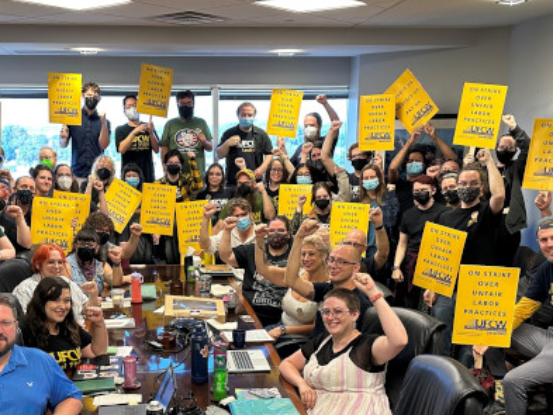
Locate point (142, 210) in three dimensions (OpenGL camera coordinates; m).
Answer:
(-1.20, -0.03, -5.58)

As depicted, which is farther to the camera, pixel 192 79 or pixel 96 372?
pixel 192 79

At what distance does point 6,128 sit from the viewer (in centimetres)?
925

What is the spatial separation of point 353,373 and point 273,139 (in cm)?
738

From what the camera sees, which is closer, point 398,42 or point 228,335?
point 228,335

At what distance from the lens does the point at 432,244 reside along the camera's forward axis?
15.0ft

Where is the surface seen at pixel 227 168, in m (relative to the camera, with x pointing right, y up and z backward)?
(-0.61, 0.48, -7.63)

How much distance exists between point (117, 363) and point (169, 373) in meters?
0.32

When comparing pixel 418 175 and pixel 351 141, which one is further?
pixel 351 141

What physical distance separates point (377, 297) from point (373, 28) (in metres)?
5.24

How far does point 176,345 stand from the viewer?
367cm

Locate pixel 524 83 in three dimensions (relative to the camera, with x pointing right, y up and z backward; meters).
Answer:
(2.89, 1.46, -7.71)

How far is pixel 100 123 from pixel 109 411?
545 centimetres

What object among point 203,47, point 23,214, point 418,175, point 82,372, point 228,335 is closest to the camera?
point 82,372

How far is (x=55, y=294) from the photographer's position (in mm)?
3179

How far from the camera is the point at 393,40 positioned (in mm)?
7853

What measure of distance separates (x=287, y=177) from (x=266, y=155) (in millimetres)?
611

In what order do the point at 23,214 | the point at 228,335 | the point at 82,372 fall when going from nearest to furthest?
1. the point at 82,372
2. the point at 228,335
3. the point at 23,214

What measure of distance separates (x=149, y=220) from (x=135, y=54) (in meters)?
4.11

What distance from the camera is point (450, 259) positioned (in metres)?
4.46

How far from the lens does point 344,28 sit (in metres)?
7.75

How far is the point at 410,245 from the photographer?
5732mm

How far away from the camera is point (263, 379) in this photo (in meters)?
3.25
